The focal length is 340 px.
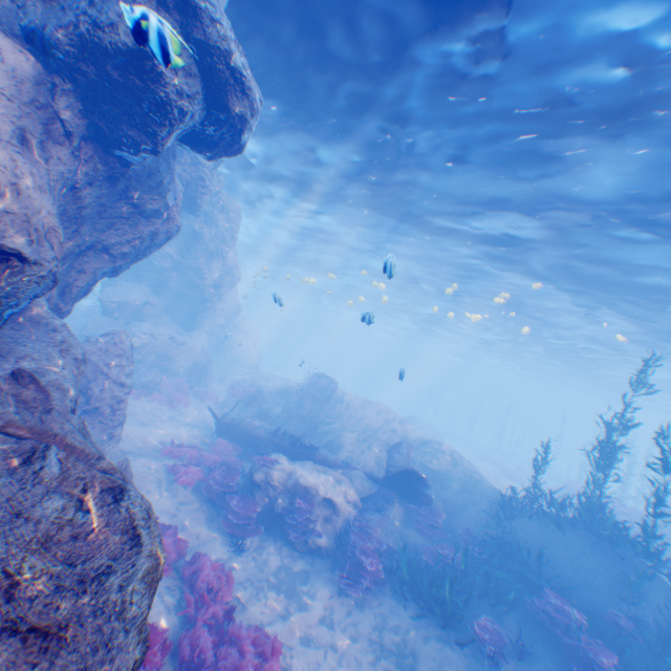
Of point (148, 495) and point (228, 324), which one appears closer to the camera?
point (148, 495)

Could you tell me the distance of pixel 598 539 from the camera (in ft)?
36.8

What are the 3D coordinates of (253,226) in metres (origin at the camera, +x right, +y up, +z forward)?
(-6.42, 8.47, 26.19)

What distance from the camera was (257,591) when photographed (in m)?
9.22

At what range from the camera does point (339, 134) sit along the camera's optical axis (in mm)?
12172

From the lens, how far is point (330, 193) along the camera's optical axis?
1669 cm

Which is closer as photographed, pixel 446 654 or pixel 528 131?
pixel 446 654

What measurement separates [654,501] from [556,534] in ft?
10.8

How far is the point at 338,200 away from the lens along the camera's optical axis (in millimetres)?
17188

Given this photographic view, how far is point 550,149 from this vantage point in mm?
9688

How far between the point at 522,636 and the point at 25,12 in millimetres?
17140

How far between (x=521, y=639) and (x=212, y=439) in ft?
45.6

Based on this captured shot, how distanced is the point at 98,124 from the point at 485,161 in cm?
1071

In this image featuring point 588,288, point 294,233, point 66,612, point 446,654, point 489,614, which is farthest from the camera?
point 294,233

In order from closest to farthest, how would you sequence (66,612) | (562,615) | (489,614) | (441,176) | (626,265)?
(66,612), (562,615), (489,614), (441,176), (626,265)

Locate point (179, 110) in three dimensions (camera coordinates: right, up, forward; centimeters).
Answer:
(-307, 443, 661)

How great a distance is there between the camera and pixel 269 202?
20422 millimetres

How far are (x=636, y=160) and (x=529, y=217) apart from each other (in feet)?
13.4

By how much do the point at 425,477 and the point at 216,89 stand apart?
13.2 m

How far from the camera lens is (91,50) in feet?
18.5

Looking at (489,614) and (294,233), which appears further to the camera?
(294,233)

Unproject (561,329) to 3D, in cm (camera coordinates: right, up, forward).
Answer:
(1710, 44, 2539)

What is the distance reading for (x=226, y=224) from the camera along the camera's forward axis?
21219 mm
